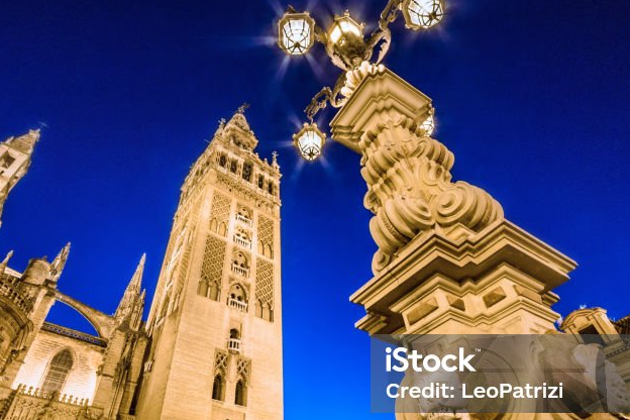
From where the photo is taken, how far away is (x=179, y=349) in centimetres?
1670

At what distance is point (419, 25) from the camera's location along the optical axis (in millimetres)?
4742

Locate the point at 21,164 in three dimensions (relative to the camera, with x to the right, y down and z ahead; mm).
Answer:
(-19906, -3070, 24618)

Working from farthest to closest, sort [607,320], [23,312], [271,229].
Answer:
[271,229] → [23,312] → [607,320]

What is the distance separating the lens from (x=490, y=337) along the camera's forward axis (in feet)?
8.32

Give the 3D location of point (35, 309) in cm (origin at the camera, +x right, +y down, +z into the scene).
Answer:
(-1345, 477, 1671)

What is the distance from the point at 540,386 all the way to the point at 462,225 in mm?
1258

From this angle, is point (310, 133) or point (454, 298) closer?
point (454, 298)

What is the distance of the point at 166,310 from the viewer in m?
20.4

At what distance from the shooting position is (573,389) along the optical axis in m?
2.10

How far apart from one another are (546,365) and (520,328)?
29cm

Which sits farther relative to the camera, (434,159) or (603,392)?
(434,159)

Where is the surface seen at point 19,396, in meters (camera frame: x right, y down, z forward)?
(-12.70, 7.97, 14.37)

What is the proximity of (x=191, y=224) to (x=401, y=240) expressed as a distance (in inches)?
877

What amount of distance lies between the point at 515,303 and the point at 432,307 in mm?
508

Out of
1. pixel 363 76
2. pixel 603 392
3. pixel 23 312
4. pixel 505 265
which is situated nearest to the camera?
pixel 603 392

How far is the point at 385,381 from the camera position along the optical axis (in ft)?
9.86

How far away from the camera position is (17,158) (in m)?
24.7

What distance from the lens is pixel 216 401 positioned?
53.4ft

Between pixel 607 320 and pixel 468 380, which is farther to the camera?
pixel 607 320

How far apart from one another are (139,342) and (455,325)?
20933 mm

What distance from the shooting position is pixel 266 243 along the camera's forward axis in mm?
25839

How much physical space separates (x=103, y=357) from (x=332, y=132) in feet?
63.5
